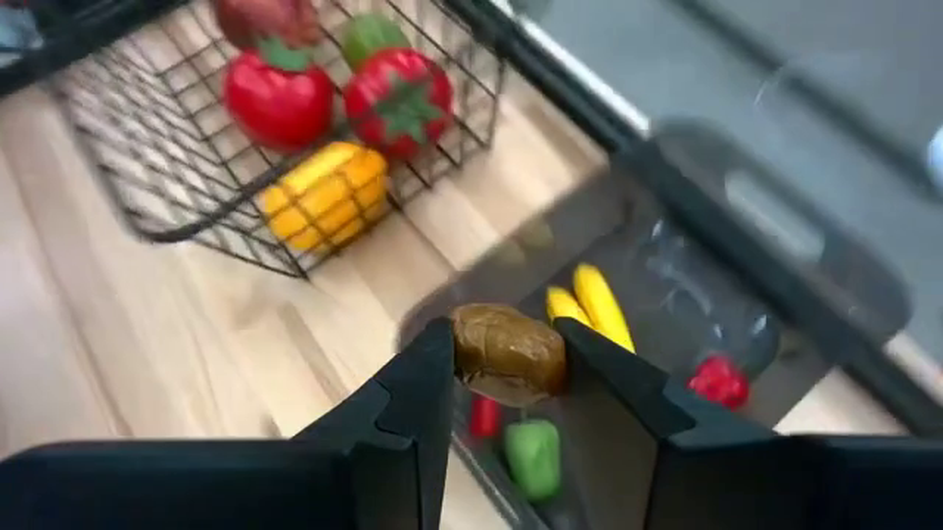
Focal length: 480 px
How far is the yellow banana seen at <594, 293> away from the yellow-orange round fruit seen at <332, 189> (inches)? 6.4 in
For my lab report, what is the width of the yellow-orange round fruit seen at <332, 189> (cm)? 5.5 cm
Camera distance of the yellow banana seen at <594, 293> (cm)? 27.4 cm
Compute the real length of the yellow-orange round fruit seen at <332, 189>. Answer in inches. 3.0 in
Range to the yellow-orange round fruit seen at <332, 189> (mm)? 278 mm
